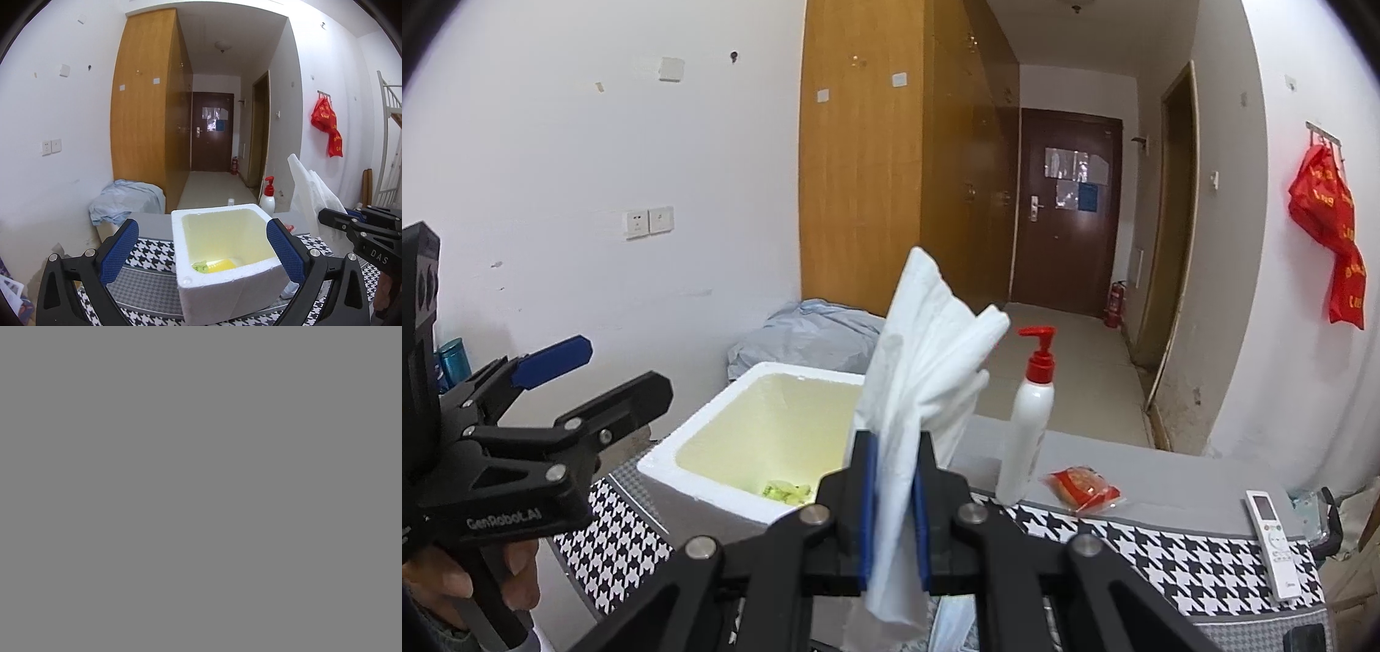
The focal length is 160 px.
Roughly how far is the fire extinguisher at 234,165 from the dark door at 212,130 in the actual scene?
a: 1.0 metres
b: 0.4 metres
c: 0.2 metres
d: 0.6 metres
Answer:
a
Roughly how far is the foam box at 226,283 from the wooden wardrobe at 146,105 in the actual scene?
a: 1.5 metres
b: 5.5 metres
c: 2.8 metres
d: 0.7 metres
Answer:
a
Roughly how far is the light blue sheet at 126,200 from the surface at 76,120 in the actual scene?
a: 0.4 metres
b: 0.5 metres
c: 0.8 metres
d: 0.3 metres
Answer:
c
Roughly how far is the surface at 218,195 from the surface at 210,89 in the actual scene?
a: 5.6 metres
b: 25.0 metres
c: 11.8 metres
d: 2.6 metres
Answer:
d
